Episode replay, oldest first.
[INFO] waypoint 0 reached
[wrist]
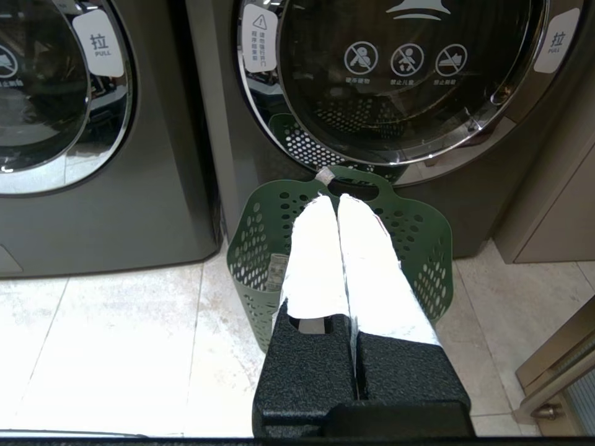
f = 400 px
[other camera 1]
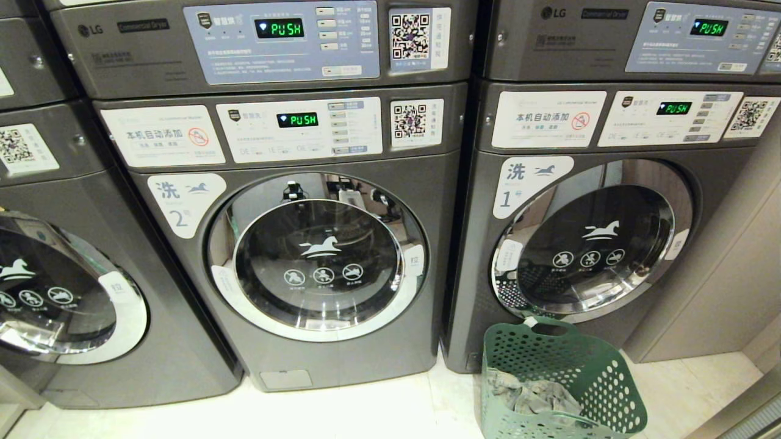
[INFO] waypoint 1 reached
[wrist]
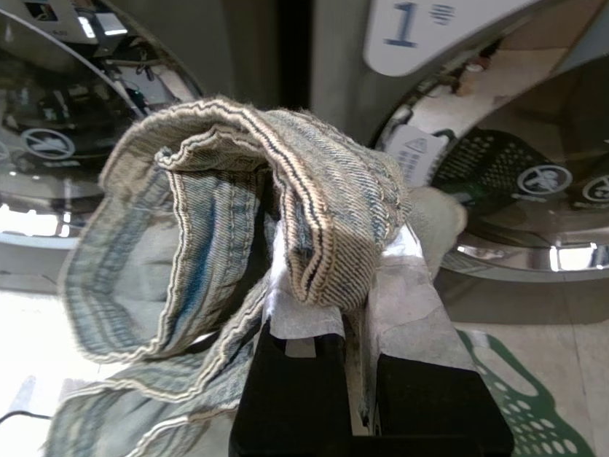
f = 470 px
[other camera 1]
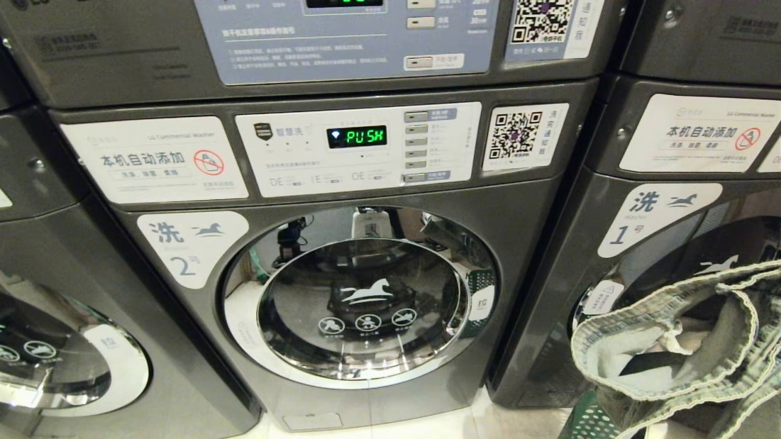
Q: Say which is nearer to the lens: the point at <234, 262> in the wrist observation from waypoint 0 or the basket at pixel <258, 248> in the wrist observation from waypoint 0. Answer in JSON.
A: {"estimate": "point at <234, 262> in the wrist observation from waypoint 0"}
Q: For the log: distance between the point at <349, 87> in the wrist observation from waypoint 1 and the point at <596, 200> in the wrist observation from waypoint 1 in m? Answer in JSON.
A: {"estimate_m": 0.341}
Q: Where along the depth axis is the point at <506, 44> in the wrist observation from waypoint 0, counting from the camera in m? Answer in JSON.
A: {"estimate_m": 0.643}
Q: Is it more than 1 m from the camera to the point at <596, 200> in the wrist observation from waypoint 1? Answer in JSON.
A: {"estimate": false}
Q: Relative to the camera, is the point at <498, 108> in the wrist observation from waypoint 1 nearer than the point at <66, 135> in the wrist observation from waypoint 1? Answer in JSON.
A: {"estimate": true}
